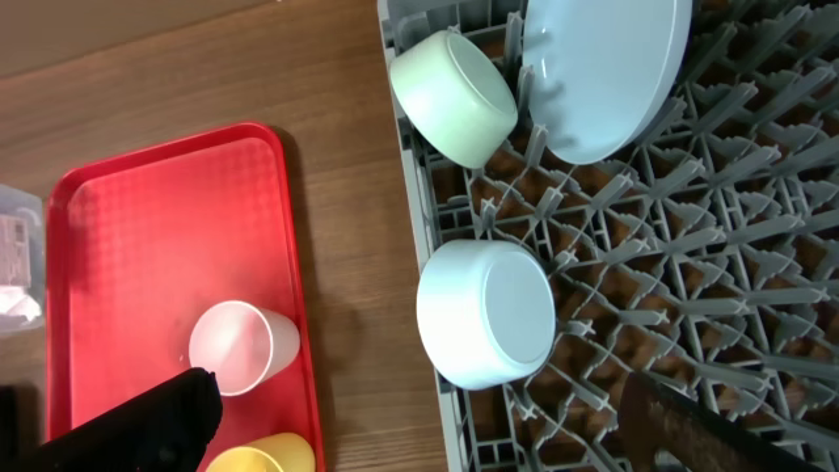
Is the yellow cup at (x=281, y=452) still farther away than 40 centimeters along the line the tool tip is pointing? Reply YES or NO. NO
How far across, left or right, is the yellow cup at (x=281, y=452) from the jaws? Left: 11.5 centimeters
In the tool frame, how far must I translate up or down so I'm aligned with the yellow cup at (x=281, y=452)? Down: 24.5 centimeters
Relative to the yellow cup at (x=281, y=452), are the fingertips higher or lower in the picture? Higher
